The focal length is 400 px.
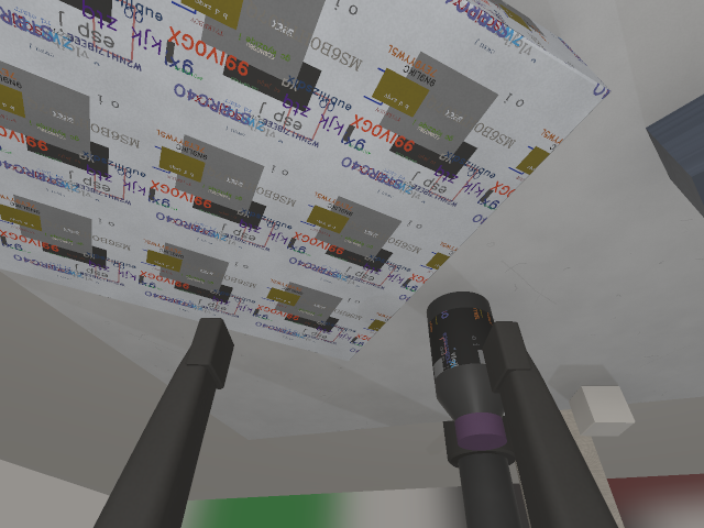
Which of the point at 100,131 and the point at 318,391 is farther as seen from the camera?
the point at 318,391

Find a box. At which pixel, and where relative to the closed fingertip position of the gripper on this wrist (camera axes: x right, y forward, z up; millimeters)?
(270, 150), offset (-34, 23, 68)

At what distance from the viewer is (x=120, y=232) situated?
0.192 m

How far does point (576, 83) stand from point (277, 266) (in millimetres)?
150

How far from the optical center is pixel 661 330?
328 mm

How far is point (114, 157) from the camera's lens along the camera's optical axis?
0.529 feet

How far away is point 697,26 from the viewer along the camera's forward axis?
16.6 centimetres

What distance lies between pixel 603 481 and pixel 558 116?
1.235m

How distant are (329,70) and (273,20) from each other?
0.022m

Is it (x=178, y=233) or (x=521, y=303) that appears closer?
(x=178, y=233)

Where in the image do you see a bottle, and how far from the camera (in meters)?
(465, 369), 0.257 meters

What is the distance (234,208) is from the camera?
179 mm

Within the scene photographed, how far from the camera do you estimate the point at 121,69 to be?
0.135 meters

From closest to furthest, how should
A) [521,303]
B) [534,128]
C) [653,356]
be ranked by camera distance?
1. [534,128]
2. [521,303]
3. [653,356]

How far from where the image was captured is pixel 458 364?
10.29 inches

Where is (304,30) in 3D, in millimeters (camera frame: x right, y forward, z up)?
(-15, 125, 74)

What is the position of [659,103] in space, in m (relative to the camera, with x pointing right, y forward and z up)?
(0.148, 0.190, 0.077)

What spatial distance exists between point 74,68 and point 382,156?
0.112 meters

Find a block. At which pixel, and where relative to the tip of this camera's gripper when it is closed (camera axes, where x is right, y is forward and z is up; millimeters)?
[601, 410], offset (240, 252, -119)

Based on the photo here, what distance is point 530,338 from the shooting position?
0.343m
